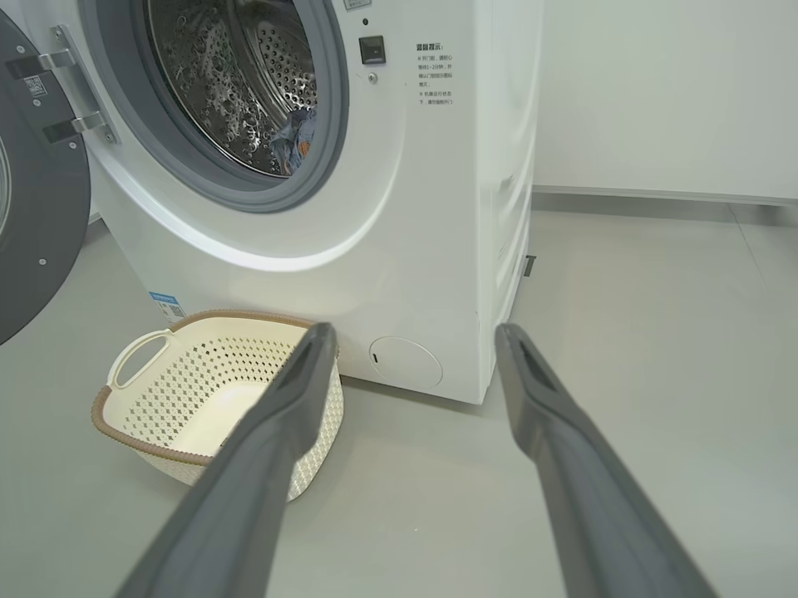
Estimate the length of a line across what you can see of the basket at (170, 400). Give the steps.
Real size ≈ 24.2 cm
Opposite edges: (135, 450), (237, 310)
Size in the image = sqrt((237 - 135)^2 + (450 - 310)^2) = 173 px
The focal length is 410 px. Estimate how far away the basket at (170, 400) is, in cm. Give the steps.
Distance = focal length * real size / size in the image = 410 * 24.2 / 173 = 57.4 cm
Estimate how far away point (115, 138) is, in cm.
52.0
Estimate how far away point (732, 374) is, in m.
0.605
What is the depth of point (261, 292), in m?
0.587
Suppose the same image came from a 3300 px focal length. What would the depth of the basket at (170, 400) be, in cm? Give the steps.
Distance = focal length * real size / size in the image = 3300 * 24.2 / 173 = 461.6 cm
